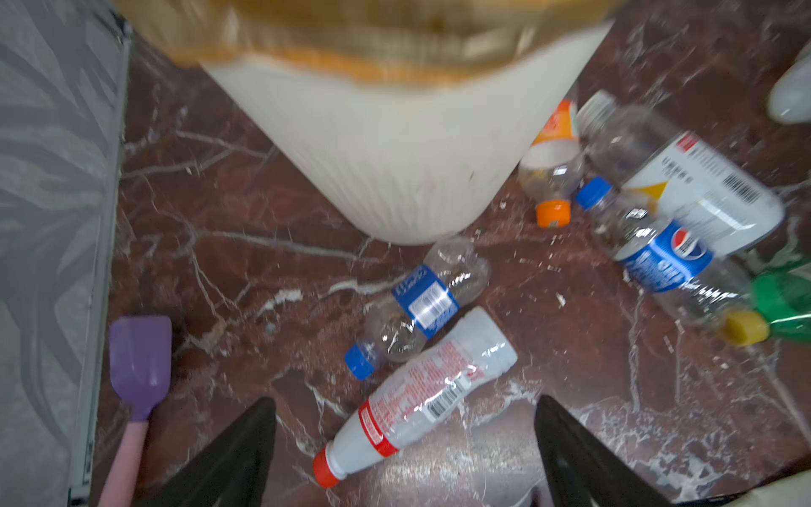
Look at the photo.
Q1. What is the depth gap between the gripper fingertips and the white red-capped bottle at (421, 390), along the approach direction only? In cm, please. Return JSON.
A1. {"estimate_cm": 10}

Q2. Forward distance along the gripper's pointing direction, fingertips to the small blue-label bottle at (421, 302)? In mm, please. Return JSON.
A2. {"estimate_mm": 145}

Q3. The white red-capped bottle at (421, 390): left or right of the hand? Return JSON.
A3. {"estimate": "right"}

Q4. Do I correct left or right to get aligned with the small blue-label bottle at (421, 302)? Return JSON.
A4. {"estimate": "right"}

